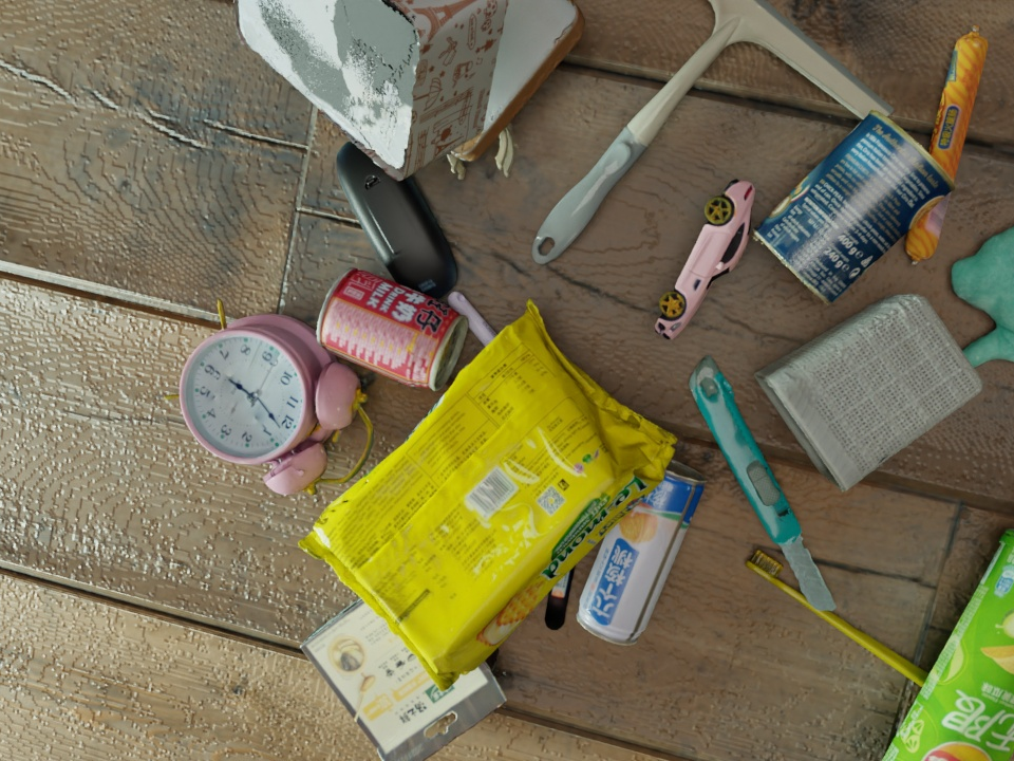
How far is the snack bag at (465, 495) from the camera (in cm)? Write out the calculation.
Endpoints: (601, 386), (376, 614)
Real size ≈ 22.4 cm
Size in pixels = √((601 − 376)² + (614 − 386)²) = 320 px
Focal length ≈ 970 px
Distance = focal length × real size ÷ size in pixels = 970 × 22.4 ÷ 320 = 67.9 cm
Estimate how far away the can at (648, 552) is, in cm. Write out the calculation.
Endpoints: (677, 461), (601, 639)
Real size ≈ 14.2 cm
Size in pixels = √((677 − 601)² + (639 − 461)²) = 194 px
Distance = focal length × real size ÷ size in pixels = 970 × 14.2 ÷ 194 = 71.0 cm
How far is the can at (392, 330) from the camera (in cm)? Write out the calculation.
Endpoints: (324, 299), (460, 356)
Real size ≈ 10.8 cm
Size in pixels = √((460 − 324)² + (356 − 299)²) = 147 px
Distance = focal length × real size ÷ size in pixels = 970 × 10.8 ÷ 147 = 71.3 cm
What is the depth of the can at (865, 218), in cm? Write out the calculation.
Endpoints: (789, 271), (921, 144)
Real size ≈ 12.3 cm
Size in pixels = √((921 − 789)² + (271 − 144)²) = 183 px
Distance = focal length × real size ÷ size in pixels = 970 × 12.3 ÷ 183 = 65.2 cm
